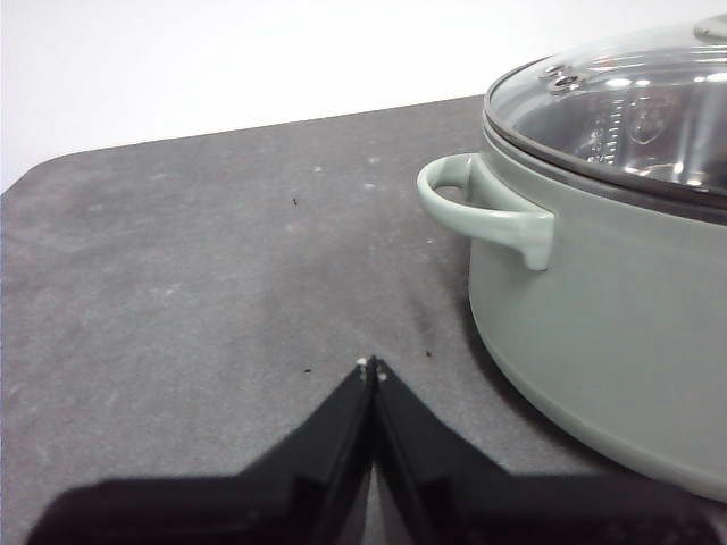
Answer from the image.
**Question:** Camera-to-spot at 523,359 range?
A) 36.8 centimeters
B) 24.1 centimeters
C) 15.8 centimeters
**Answer:** B

**Question:** Camera-to-spot at 102,333 range?
A) 8.1 centimeters
B) 17.1 centimeters
C) 36.2 centimeters
**Answer:** C

**Question:** Depth reading at the spot at 677,212?
A) 15.8 centimeters
B) 7.5 centimeters
C) 33.2 centimeters
**Answer:** A

